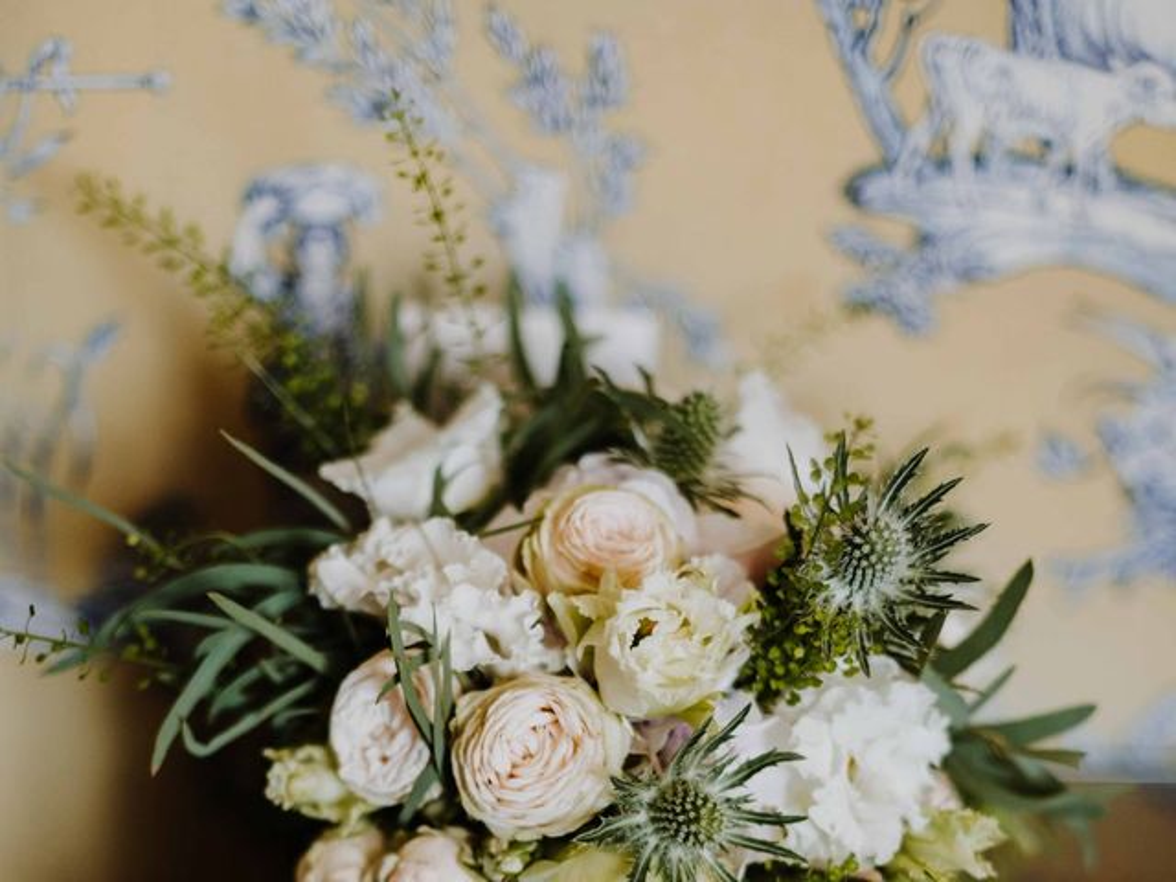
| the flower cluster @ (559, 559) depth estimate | 0.498m. |
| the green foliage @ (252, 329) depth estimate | 0.575m. |
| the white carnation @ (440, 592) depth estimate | 0.491m. |
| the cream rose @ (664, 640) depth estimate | 0.467m. |
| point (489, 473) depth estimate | 0.550m. |
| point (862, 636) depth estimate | 0.473m. |
